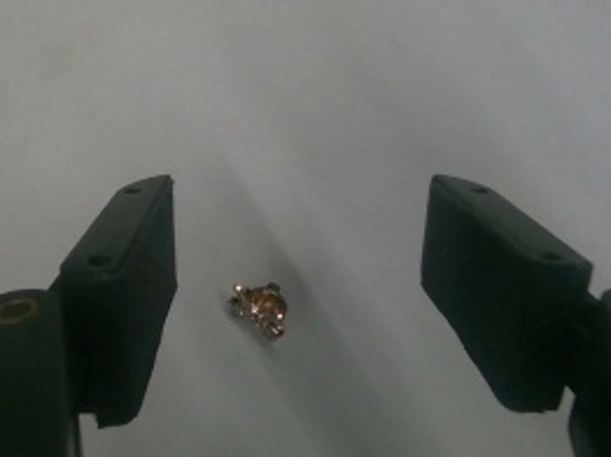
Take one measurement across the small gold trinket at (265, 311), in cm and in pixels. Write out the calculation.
Physical size ~ 1.4 cm
Edges: (232, 311), (285, 311)
Apparent size = 285 - 232 = 53 px
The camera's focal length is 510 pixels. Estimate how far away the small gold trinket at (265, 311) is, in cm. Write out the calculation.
Depth = focal length * physical size / apparent size = 510 * 1.4 / 53 = 13.5 cm
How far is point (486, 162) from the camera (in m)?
0.143
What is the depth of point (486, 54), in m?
0.149
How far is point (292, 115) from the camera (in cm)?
14.6
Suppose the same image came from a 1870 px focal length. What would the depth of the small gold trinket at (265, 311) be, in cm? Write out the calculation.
Depth = focal length * physical size / apparent size = 1870 * 1.4 / 53 = 49.4 cm
